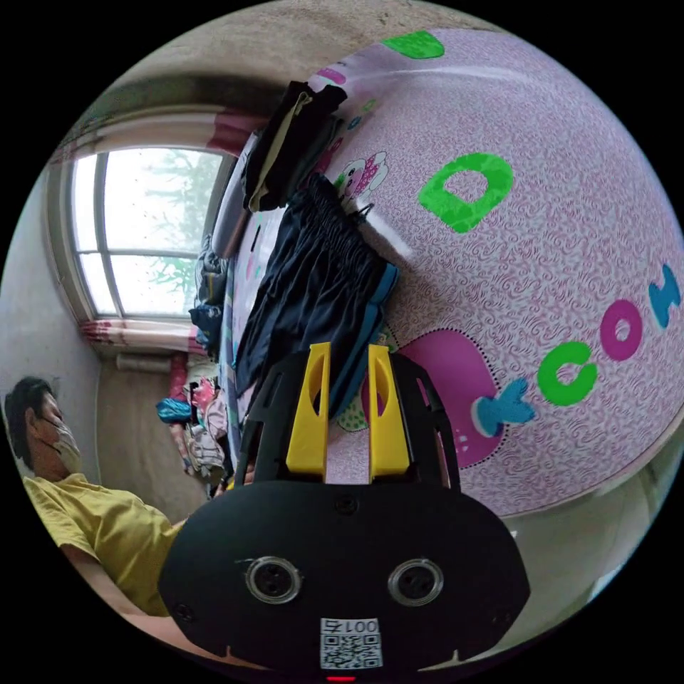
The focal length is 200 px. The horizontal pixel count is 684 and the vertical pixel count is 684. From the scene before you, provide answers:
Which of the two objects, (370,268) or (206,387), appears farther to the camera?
(206,387)

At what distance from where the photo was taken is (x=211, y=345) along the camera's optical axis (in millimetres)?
1684

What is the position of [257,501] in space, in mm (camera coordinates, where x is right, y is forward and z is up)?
(-24, 42, -43)

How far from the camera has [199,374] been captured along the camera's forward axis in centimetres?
274.2

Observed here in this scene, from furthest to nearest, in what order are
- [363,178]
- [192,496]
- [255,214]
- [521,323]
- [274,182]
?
[192,496] > [255,214] > [274,182] > [363,178] > [521,323]

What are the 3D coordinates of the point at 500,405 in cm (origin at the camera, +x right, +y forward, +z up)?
(12.1, 12.2, -4.5)

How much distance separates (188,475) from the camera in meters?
2.261

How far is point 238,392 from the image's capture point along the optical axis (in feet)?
3.413

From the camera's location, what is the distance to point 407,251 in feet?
0.650

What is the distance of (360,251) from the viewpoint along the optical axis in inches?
7.47

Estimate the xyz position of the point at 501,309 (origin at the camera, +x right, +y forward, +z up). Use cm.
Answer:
(12.3, 12.5, 3.0)

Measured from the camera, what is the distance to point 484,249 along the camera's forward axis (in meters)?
0.132

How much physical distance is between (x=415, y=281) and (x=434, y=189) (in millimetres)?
111

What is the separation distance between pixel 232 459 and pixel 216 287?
139.1 cm

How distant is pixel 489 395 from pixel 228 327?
5.078 feet

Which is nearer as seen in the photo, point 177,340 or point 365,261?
point 365,261

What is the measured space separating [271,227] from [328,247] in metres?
0.597

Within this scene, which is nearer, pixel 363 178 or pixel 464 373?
pixel 464 373

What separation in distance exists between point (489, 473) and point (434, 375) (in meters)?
0.101

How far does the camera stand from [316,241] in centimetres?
28.4

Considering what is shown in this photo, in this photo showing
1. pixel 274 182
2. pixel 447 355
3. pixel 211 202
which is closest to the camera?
pixel 447 355

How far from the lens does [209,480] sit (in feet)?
7.882

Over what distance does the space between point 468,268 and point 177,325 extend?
3.619m
